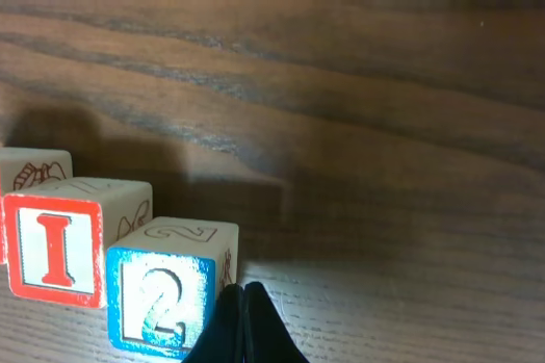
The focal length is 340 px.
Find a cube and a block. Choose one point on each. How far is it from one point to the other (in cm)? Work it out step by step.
Cube: pixel (72, 214), depth: about 8.7 cm
Block: pixel (172, 263), depth: about 8.2 cm
Offset in the image plane: about 2.9 cm
Depth offset = 8.7 - 8.2 = 0.5 cm
Straight-line distance = sqrt(offset in the image plane^2 + depth offset^2) = sqrt(2.9^2 + 0.5^2) = 2.9 cm
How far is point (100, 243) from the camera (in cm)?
8.7
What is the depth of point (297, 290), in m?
0.11
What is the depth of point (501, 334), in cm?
10.1
